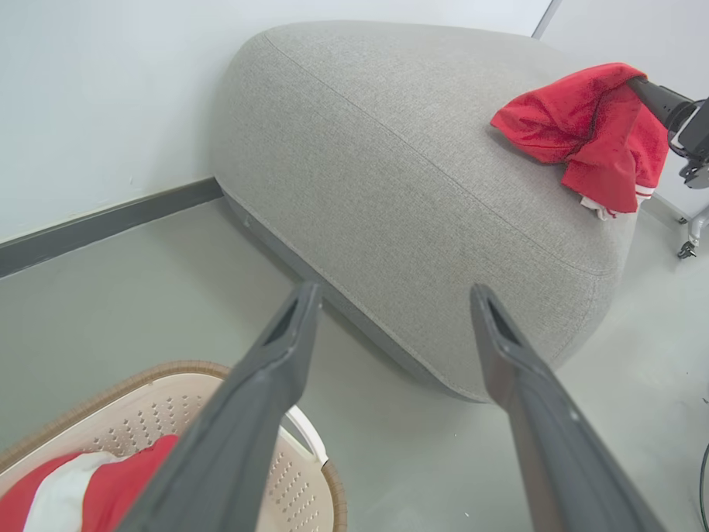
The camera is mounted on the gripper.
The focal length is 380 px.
How far does the camera sit from point column 255, row 187?
A) 327 mm
B) 521 mm
C) 1326 mm
D) 832 mm
B)
Given point column 621, row 350 and point column 530, row 464, return the one farther from the camera.
A) point column 530, row 464
B) point column 621, row 350
B)
Is the gap between the camera and point column 260, row 13 smaller than 300 mm?
A) Yes
B) No
B)
